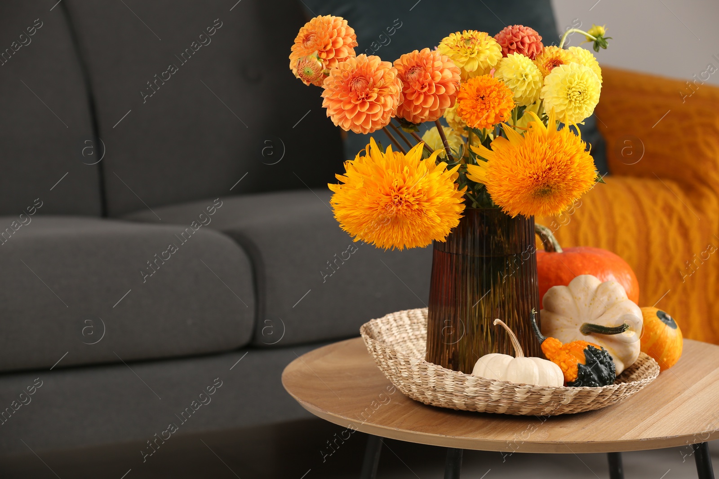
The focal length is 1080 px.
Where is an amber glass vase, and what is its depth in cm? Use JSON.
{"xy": [482, 288], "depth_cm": 122.4}
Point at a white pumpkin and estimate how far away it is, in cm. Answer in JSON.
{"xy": [591, 312], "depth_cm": 128.8}
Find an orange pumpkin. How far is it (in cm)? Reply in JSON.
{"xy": [580, 264], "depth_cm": 139.7}
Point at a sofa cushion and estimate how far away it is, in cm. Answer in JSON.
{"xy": [311, 266], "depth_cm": 191.9}
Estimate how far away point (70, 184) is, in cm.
233.4
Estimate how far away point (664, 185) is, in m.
2.161
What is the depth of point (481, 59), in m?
1.209
